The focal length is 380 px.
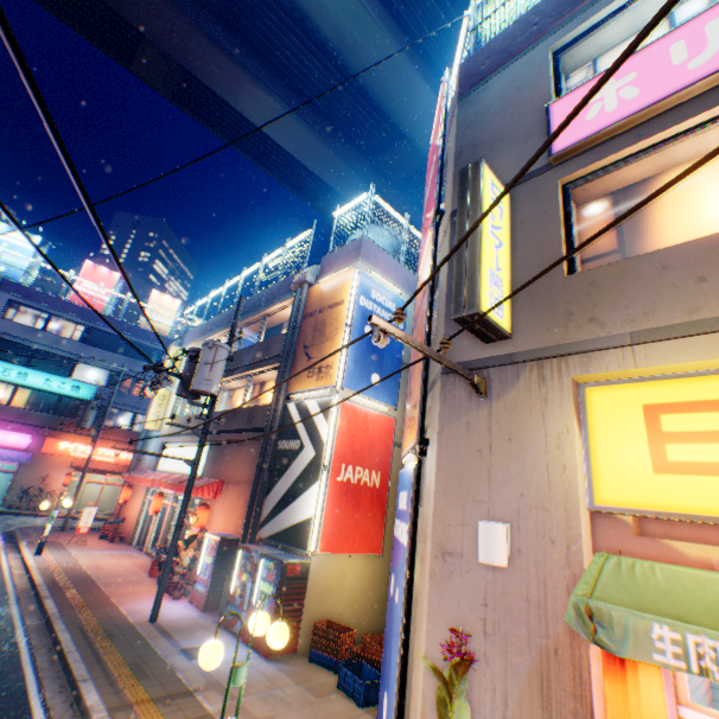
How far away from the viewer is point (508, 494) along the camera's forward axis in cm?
451

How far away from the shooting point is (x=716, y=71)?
14.1ft

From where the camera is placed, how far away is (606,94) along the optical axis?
521 centimetres

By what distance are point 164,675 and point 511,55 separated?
13753 mm

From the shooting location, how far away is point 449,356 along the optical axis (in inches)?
229

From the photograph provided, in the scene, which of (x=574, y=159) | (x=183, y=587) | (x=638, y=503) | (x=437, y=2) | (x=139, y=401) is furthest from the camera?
(x=139, y=401)

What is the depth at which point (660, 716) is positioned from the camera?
10.1ft

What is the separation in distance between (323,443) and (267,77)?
831 inches

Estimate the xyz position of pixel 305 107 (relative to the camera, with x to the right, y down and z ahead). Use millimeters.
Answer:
(-3260, -15247, 22798)

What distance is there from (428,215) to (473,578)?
731cm

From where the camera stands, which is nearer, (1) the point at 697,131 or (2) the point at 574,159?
(1) the point at 697,131

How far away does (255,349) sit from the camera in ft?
56.1

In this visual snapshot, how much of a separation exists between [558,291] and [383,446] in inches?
349

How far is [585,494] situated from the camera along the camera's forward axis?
4.06 metres

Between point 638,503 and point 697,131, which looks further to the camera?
point 697,131

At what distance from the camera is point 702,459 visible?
3503mm

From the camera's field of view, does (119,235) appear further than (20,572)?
Yes

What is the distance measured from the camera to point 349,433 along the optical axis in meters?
11.8

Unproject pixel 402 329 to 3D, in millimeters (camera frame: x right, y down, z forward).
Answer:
(1659, -1161, 14518)

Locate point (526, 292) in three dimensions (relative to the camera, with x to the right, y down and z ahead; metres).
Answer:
(2.30, -0.93, 5.24)

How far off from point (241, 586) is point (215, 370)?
6.16 m

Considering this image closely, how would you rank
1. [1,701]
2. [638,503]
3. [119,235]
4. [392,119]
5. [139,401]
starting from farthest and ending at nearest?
[119,235] → [139,401] → [392,119] → [1,701] → [638,503]

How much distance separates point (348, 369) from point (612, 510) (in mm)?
8892
